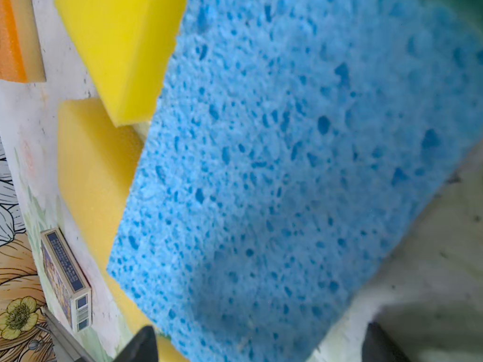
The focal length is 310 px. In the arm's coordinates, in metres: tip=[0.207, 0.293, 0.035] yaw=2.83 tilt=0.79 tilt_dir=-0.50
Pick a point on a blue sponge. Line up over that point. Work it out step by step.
Blue sponge: pixel (281, 157)
Going straight down, the gripper lands at: (256, 343)
Offset right in the image ≈ 0.005 m
Offset up in the image ≈ 0.054 m
Image right, in the arm's axes = (cos(yaw), sin(yaw)) = (cos(2.83), sin(2.83)) = (-0.952, 0.307)
Image up, in the arm's axes = (-sin(yaw), cos(yaw)) = (-0.307, -0.952)
Move = offset right * image right + offset up * image up = 0.005 * (-0.952, 0.307) + 0.054 * (-0.307, -0.952) = (-0.021, -0.050) m
New position = tip + move = (0.207, 0.293) + (-0.021, -0.050) = (0.186, 0.243) m
Distance to move = sqrt((-0.021)^2 + (-0.050)^2) = 0.054 m
Lined up before the move (within 0.02 m)? 0.054 >= 0.02, so no
